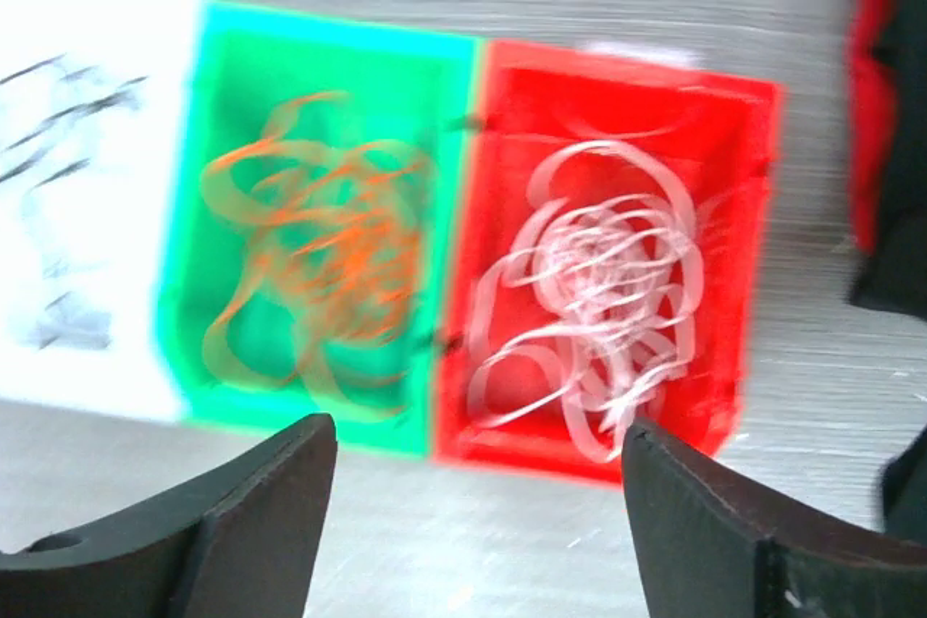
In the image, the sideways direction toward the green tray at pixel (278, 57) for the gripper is left.
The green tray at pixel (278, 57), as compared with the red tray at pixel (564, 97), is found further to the left in the image.
